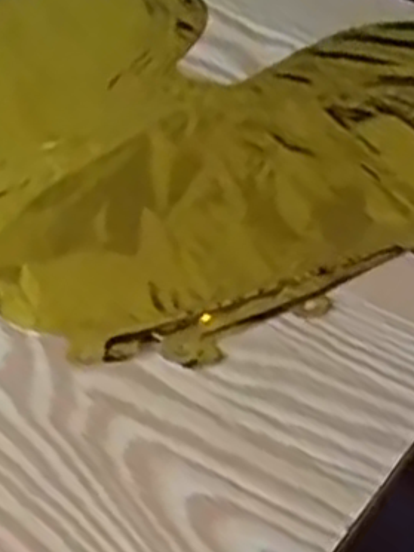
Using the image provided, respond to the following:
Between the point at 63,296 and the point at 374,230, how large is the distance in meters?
0.139

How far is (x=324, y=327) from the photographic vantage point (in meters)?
0.421

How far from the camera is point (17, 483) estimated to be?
36.9 cm

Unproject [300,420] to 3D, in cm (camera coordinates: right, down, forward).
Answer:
(3.5, 5.5, 39.0)

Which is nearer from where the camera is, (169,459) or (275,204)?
(169,459)

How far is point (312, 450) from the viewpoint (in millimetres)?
381

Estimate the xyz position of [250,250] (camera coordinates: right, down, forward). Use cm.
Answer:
(1.8, -1.1, 44.1)

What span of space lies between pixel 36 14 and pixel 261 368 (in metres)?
0.262

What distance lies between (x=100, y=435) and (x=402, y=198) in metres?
0.181

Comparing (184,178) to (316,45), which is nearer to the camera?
(184,178)

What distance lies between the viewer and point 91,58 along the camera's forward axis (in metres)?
0.534

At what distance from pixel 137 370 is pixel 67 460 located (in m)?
0.048

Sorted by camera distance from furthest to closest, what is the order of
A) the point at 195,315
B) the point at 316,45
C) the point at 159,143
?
the point at 316,45, the point at 159,143, the point at 195,315

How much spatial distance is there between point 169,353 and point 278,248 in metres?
0.070

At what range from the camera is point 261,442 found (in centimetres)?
38.4

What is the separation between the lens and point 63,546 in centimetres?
35.3

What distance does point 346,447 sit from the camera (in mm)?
382

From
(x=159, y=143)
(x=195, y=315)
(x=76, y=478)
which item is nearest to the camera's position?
(x=76, y=478)

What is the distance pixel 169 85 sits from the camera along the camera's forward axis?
1.714 feet

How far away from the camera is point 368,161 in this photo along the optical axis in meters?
0.484

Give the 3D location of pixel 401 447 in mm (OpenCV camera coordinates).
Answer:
(71, 63, 383)

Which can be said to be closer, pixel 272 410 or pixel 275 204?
pixel 272 410

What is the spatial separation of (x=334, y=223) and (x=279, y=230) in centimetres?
2.5
